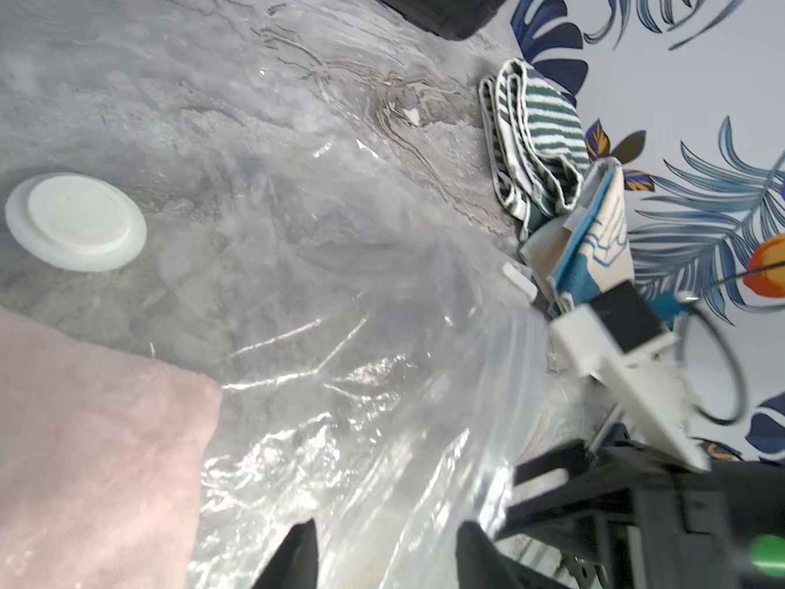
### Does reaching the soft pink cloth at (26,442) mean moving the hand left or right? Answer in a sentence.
To grasp the soft pink cloth, the jaws have to slide left.

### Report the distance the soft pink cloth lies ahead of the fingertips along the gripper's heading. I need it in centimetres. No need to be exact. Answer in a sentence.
Depth-wise, along the approach, the soft pink cloth lies in front of the fingers by 7 cm.

